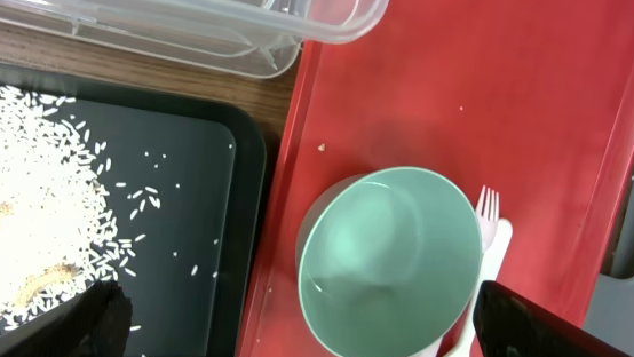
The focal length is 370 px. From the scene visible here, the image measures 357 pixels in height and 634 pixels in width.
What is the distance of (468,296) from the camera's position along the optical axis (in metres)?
0.246

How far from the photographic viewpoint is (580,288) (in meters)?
0.331

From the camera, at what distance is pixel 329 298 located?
9.94 inches

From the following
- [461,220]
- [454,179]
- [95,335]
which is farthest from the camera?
[454,179]

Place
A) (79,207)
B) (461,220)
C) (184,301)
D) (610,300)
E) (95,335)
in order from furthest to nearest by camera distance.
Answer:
(610,300) > (461,220) > (184,301) > (79,207) > (95,335)

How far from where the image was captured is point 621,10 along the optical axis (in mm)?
302

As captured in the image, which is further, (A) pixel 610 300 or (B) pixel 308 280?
(A) pixel 610 300

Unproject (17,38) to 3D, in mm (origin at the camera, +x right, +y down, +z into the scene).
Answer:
(-148, -70, 175)

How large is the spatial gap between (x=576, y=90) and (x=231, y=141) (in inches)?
10.83

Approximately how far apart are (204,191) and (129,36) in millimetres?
93

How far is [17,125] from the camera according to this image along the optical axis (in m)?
0.179

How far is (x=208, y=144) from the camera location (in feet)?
0.698

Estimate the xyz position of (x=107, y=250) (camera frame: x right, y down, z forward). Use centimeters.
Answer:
(-11.8, 4.0, 20.3)

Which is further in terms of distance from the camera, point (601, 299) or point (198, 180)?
point (601, 299)

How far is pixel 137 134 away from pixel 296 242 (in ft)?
0.378

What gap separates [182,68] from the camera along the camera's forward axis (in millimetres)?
202

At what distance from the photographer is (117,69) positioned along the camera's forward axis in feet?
0.630

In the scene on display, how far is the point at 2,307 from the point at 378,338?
21.6cm

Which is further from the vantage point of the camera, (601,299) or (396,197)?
(601,299)

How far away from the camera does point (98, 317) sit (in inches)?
3.17

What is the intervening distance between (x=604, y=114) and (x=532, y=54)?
96 mm

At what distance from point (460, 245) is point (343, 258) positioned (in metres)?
0.078

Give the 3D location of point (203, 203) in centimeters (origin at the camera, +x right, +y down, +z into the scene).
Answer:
(-6.7, 1.5, 21.8)
